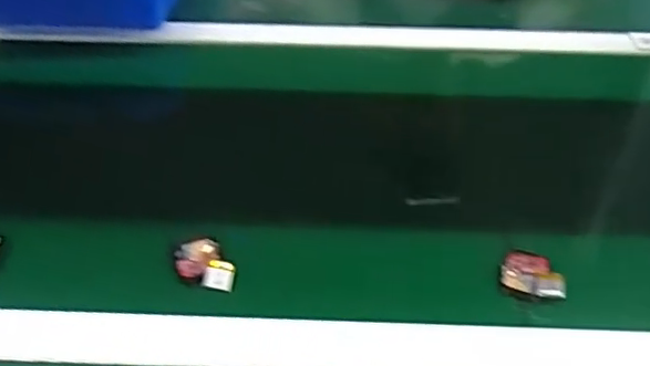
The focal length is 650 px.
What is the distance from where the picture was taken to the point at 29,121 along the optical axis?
0.878 metres

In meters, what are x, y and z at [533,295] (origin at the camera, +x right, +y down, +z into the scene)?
(0.158, 0.086, 0.490)

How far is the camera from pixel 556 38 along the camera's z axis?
0.772 m

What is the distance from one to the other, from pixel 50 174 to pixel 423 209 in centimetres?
60.1

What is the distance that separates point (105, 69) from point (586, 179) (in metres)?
0.758

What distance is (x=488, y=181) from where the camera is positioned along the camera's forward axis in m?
1.131

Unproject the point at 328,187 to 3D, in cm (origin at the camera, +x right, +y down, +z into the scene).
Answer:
(0.6, 0.7, 108.7)

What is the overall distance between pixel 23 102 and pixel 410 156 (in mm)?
601

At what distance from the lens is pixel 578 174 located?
1049 mm

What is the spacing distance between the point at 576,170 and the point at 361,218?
14.26 inches

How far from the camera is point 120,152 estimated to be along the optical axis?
929mm

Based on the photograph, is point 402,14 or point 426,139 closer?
point 402,14

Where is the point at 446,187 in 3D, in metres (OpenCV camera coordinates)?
(0.218, 0.008, 1.152)

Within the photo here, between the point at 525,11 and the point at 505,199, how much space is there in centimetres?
31.9

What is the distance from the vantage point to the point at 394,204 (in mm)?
1128

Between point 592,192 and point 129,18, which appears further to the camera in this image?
point 592,192

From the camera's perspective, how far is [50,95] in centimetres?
88.3

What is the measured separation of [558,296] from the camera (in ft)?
1.571

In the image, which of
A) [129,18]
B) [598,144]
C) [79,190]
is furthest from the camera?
[598,144]

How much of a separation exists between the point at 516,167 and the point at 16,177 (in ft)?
2.535

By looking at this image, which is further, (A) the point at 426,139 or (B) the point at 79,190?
(A) the point at 426,139

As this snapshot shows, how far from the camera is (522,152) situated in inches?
42.97

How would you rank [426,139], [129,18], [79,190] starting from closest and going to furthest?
[129,18]
[79,190]
[426,139]
